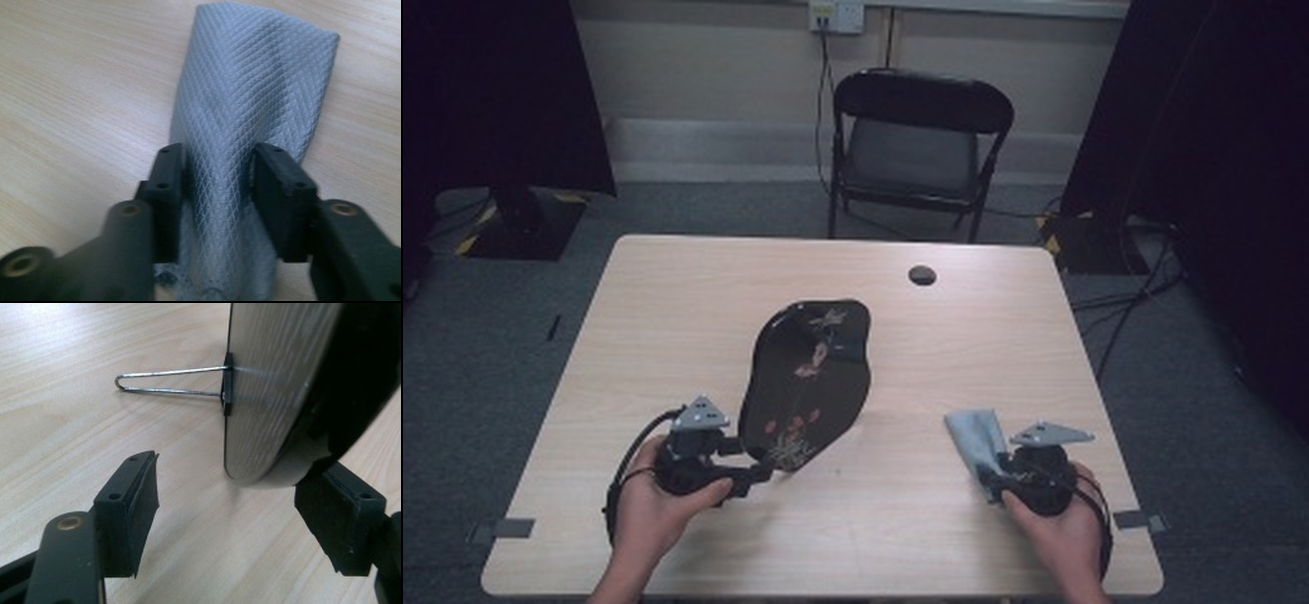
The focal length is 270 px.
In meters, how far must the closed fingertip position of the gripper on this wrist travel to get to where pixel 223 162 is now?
0.021

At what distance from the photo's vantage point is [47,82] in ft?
0.454

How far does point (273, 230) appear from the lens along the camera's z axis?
7.9 centimetres

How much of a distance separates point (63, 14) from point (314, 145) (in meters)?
0.157

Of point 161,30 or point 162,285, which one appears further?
point 161,30

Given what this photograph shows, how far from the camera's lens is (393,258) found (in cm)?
5.2

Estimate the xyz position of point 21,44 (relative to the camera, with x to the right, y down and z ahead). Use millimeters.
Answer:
(-100, -59, 149)

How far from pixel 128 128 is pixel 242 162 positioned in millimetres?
60

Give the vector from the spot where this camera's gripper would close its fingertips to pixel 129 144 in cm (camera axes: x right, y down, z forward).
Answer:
(-3.9, -0.9, 1.0)

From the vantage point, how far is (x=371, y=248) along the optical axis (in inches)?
2.17

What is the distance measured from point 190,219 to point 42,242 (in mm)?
64

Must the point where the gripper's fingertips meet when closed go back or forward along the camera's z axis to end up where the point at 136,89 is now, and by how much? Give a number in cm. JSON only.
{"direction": "forward", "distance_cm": 2.2}

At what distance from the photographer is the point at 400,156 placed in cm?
11.9

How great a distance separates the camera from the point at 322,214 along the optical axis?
0.067m

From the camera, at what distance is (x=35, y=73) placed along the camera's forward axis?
141mm

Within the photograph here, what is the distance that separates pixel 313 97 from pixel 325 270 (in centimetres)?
7.2

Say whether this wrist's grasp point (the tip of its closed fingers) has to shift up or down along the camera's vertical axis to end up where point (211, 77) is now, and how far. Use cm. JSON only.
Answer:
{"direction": "up", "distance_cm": 3.5}

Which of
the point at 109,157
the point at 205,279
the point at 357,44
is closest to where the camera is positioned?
the point at 205,279

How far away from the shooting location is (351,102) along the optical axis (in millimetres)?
131

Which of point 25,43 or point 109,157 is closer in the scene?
point 109,157

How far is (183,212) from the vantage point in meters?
0.092

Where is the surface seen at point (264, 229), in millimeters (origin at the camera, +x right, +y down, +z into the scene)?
(21, 26, 90)

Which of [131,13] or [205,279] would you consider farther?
[131,13]

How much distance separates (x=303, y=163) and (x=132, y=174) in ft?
0.237

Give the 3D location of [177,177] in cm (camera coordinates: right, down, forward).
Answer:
(-0.7, 0.8, 7.9)

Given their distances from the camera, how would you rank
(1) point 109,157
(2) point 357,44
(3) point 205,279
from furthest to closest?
(2) point 357,44 → (1) point 109,157 → (3) point 205,279
